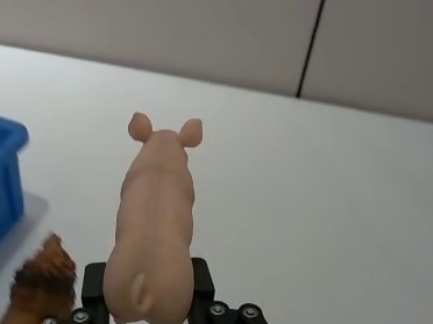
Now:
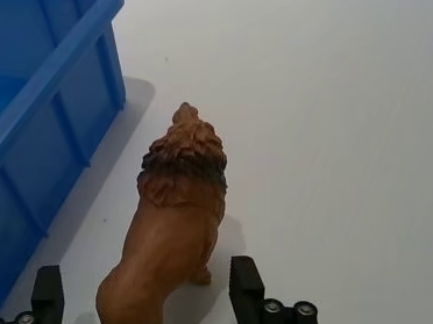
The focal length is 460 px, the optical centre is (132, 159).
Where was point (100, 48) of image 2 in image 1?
[5, 174]
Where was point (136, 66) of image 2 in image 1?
[38, 184]
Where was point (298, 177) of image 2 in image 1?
hidden
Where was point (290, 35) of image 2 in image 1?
hidden
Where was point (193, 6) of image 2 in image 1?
[95, 138]
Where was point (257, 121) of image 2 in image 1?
hidden
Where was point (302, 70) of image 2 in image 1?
hidden
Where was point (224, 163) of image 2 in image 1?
[72, 281]
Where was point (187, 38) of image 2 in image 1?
[84, 166]
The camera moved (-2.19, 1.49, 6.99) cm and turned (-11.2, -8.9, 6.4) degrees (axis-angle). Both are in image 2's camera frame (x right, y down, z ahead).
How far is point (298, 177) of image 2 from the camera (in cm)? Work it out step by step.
Match in image 1: hidden, so can't triangulate
Depth by eye ≈ 23.0 cm
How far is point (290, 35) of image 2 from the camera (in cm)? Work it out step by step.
Match in image 1: hidden, so can't triangulate
Depth by eye ≈ 30.6 cm
